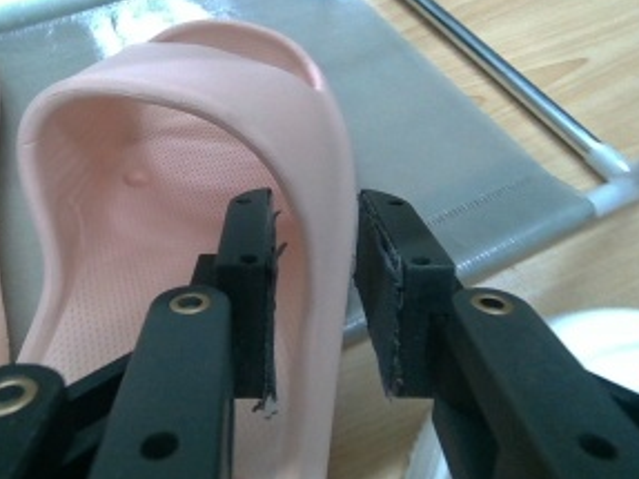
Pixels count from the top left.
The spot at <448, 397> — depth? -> The camera is separated from the spot at <448, 397> by 8.0 centimeters.
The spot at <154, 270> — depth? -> The camera is separated from the spot at <154, 270> by 16.5 centimeters.
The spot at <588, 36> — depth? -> The camera is separated from the spot at <588, 36> by 29.1 centimeters.
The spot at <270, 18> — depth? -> The camera is separated from the spot at <270, 18> by 27.9 centimeters.
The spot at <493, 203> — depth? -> The camera is separated from the spot at <493, 203> by 21.4 centimeters.
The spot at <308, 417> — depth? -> The camera is separated from the spot at <308, 417> by 9.7 centimeters.
